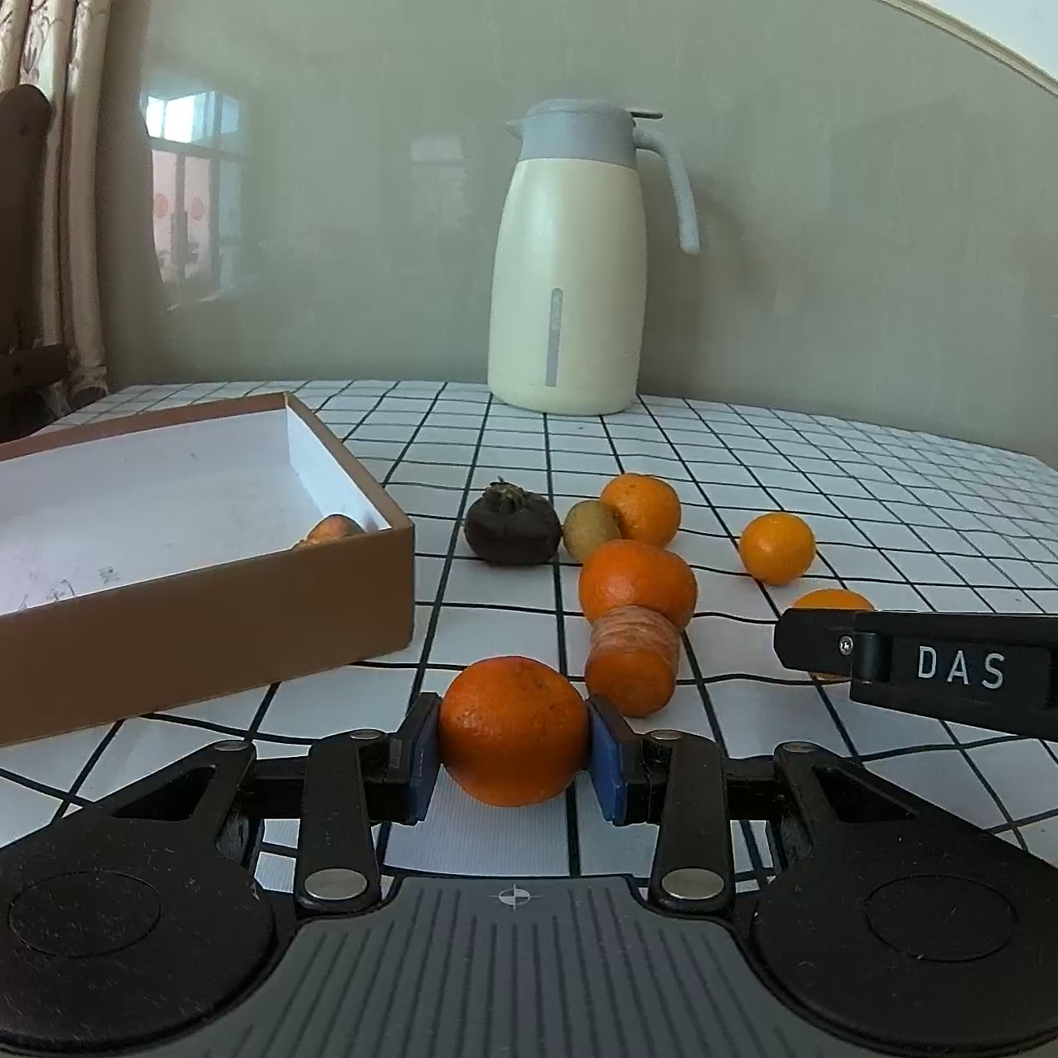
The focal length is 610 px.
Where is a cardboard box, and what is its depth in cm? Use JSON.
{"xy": [74, 578], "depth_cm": 22.5}
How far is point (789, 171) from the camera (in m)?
0.49
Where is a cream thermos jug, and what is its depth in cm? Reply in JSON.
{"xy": [566, 317], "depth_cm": 45.0}
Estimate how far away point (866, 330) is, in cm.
56.2
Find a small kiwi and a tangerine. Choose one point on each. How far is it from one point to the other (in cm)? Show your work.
Small kiwi: pixel (589, 523), depth ≈ 25.7 cm
Tangerine: pixel (513, 721), depth ≈ 12.3 cm
Difference across the image ≈ 5.9 cm
Depth difference = 25.7 − 12.3 = 13.4 cm
Distance = √(difference across the image² + depth difference²) = √(5.9² + 13.4²) = 14.6 cm
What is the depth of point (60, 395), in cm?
56.0
